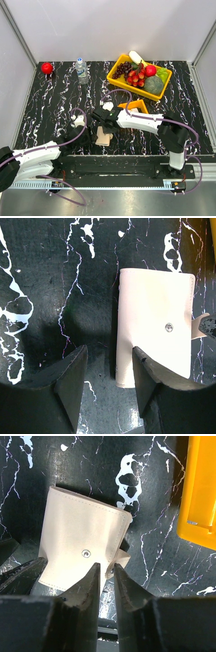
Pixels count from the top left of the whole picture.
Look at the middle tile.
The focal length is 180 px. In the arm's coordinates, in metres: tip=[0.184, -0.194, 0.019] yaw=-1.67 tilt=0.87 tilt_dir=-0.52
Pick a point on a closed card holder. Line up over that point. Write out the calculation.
Closed card holder: pixel (155, 303)
Going straight down, the gripper lands at: (102, 347)
Error right in the picture: about 0.041 m
Error up in the picture: about 0.040 m
Picture right, in the arm's axes = (cos(yaw), sin(yaw)) = (cos(-1.67), sin(-1.67)) = (-0.099, -0.995)
Picture up, in the arm's axes = (-sin(yaw), cos(yaw)) = (0.995, -0.099)
Move = error right * picture right + error up * picture up = 0.041 * (-0.099, -0.995) + 0.040 * (0.995, -0.099) = (0.036, -0.045) m
New position = tip + move = (0.184, -0.194) + (0.036, -0.045) = (0.220, -0.239) m
Length of the move = sqrt(0.036^2 + (-0.045)^2) = 0.058 m
Lined up before the move (within 0.02 m)? 0.058 >= 0.02, so no
